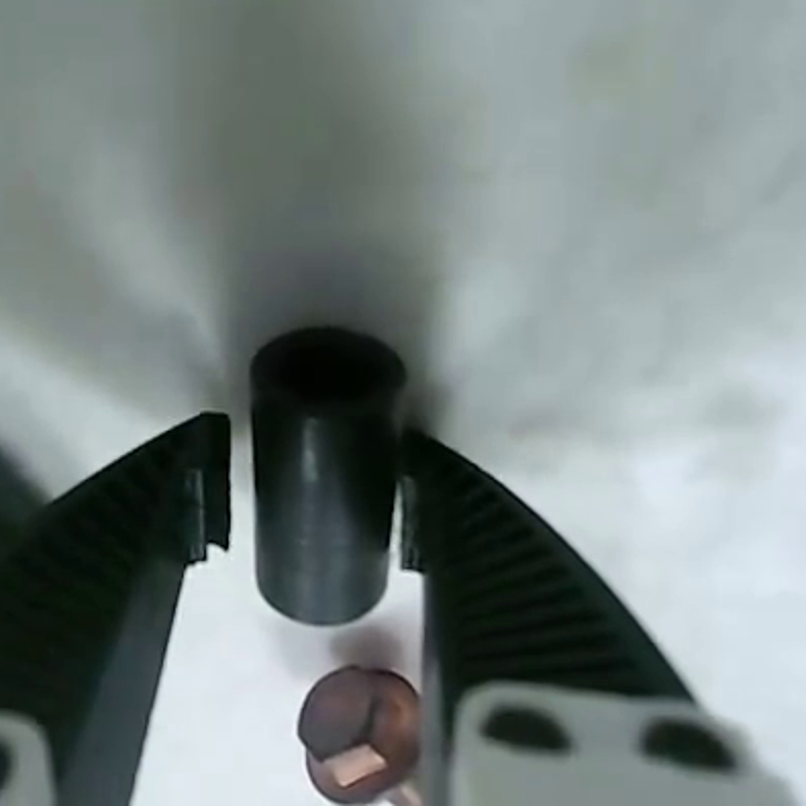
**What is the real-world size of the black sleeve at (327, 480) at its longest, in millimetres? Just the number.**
41

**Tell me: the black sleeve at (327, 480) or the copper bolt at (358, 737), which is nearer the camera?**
black sleeve

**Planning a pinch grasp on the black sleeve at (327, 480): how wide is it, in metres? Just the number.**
0.018

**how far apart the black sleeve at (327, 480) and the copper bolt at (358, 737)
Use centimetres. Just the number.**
4.9

